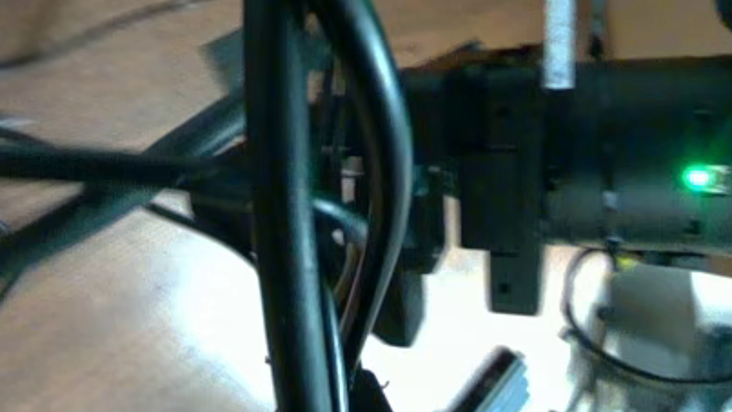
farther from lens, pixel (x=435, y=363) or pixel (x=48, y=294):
pixel (x=435, y=363)
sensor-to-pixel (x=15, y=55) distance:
27 cm
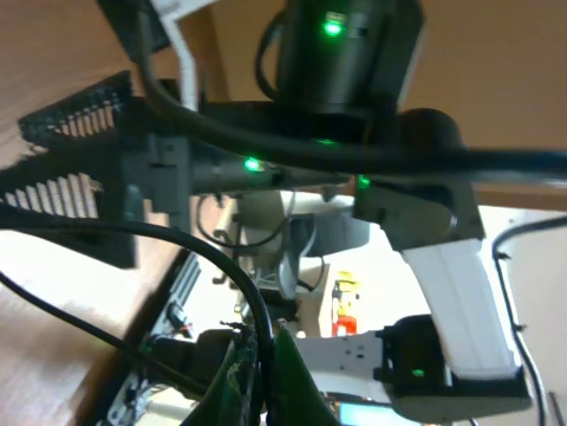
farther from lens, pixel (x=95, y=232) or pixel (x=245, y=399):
pixel (x=95, y=232)
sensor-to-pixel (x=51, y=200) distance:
17 cm
